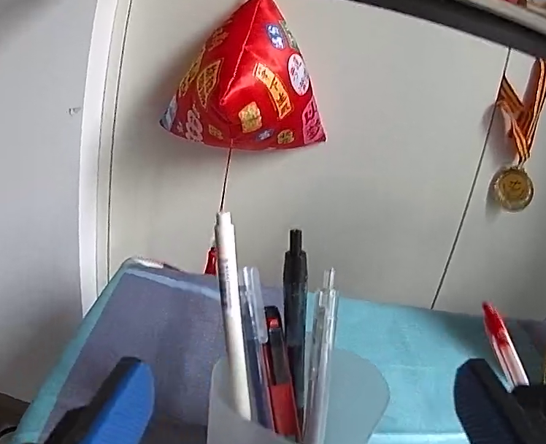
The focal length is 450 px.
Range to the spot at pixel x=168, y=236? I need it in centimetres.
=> 66.0 centimetres.
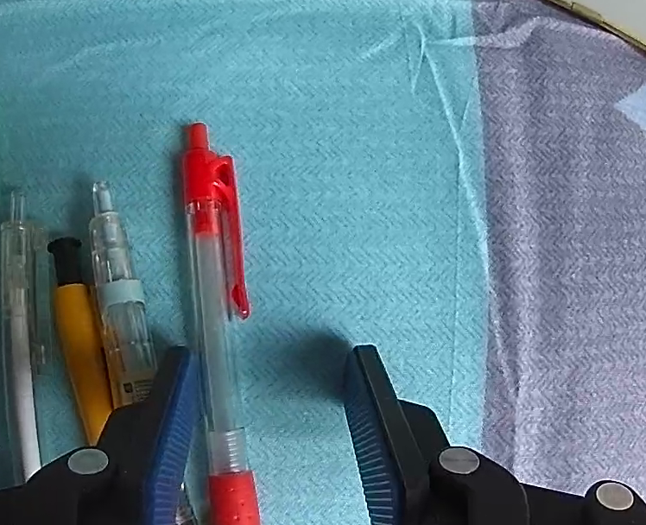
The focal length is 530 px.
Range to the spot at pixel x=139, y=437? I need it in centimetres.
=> 8.2 centimetres.
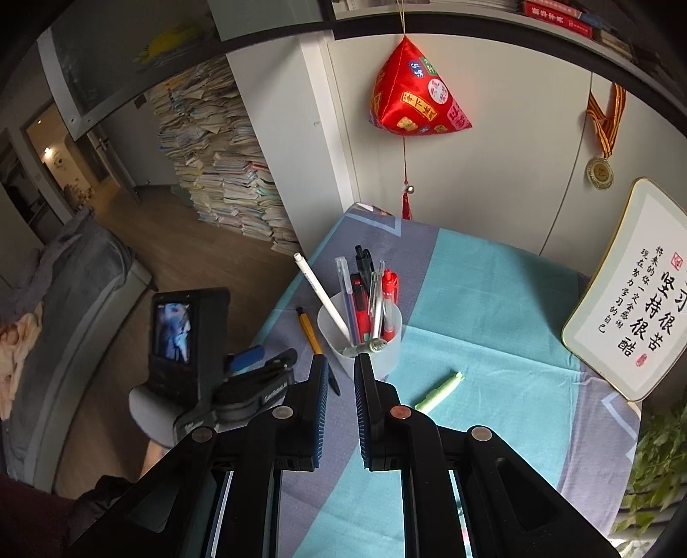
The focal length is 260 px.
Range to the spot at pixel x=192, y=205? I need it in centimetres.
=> 157.8 centimetres.
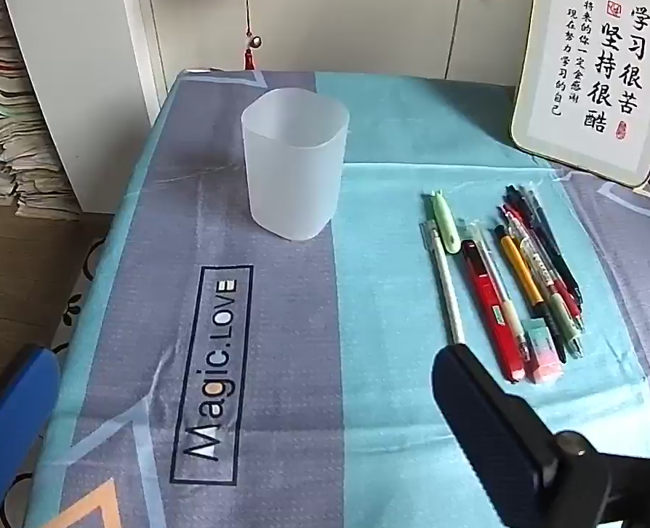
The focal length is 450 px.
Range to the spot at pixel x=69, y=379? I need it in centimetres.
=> 26.0 centimetres.
